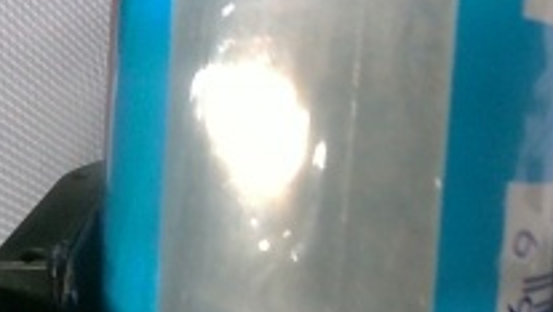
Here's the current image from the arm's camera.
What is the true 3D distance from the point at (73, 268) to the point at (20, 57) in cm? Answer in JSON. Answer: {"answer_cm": 19.7}
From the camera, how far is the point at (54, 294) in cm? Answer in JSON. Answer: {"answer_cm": 6.7}
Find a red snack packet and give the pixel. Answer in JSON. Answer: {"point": null}
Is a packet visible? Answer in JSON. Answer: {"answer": true}
